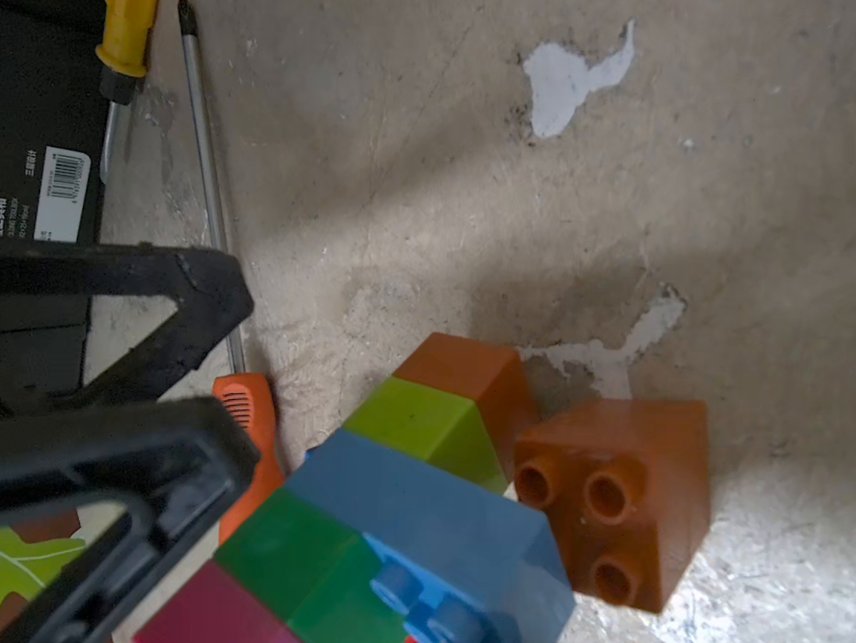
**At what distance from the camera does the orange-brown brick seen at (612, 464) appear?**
Around 9.2 cm

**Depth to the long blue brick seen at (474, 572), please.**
Around 8.8 cm

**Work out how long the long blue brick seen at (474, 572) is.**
Around 6.6 cm

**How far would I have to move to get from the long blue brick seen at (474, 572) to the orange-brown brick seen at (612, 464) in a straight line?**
Around 3.1 cm

